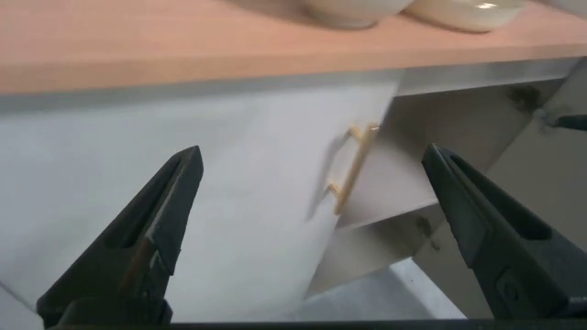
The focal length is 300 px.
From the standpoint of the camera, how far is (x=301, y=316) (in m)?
0.807

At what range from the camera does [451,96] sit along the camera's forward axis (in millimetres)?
676

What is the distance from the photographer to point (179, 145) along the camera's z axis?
9.40 inches

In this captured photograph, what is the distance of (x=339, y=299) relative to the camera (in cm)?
85.5

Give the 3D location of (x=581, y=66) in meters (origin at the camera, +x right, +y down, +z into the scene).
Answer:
(0.450, -0.156, 0.457)

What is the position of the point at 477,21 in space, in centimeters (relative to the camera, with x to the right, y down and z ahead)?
(18.8, -14.9, 30.0)

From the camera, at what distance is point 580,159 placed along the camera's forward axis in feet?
1.583

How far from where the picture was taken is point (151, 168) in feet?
0.775

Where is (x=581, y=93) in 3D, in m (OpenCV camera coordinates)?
(0.455, -0.117, 0.463)

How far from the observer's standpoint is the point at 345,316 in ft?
2.735

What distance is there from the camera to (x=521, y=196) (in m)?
0.575

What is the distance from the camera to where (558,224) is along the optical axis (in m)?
0.532
